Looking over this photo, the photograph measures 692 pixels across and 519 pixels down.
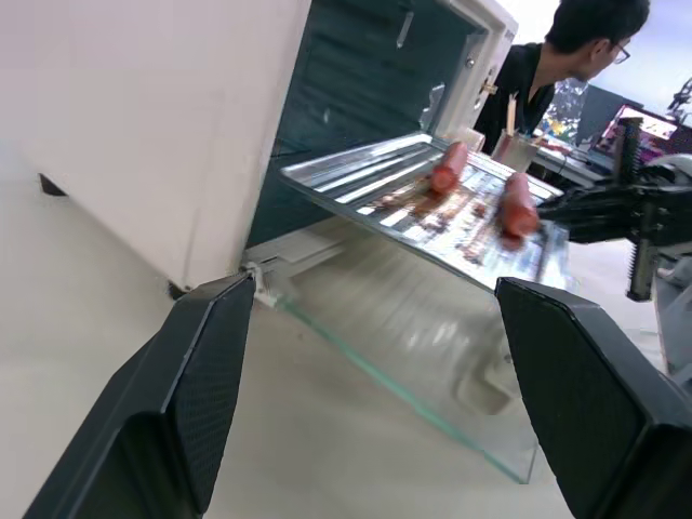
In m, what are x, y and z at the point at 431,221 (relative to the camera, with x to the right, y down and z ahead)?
(0.046, -0.022, 0.230)

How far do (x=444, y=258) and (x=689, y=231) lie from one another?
17.4cm

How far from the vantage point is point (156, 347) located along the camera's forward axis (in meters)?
0.067

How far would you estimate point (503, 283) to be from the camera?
10.2cm

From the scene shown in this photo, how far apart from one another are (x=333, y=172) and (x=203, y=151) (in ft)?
0.302

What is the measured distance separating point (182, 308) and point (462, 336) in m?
0.251

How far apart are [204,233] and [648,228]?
0.264 meters

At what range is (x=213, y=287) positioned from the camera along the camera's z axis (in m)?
0.090

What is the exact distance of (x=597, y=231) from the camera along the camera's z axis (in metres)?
0.286

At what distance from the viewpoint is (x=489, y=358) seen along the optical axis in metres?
0.285

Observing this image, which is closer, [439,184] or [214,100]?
[214,100]

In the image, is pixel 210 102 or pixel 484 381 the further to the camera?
pixel 484 381

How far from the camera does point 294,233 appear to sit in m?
0.256

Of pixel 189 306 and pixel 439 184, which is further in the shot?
pixel 439 184

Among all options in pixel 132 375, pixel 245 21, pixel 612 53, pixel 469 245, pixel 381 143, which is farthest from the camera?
pixel 612 53

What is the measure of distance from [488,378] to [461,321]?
5.5 centimetres

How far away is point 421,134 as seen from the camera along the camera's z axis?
425 millimetres

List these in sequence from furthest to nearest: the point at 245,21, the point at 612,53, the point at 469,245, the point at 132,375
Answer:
the point at 612,53 > the point at 469,245 > the point at 245,21 > the point at 132,375

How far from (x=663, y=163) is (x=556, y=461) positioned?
1.027 feet

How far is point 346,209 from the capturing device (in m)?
0.206

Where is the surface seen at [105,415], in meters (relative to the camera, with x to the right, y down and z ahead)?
(-0.034, 0.022, 0.059)

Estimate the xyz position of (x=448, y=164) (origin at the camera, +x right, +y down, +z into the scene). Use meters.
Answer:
(0.072, -0.068, 0.298)

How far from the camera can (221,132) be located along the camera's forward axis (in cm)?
16.6
